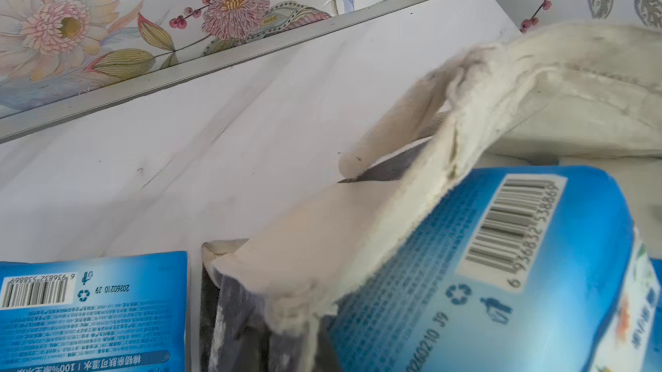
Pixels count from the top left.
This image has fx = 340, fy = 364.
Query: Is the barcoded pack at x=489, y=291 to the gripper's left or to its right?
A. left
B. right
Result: B
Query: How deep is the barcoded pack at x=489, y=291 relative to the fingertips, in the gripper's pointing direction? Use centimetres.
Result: 1.0 centimetres
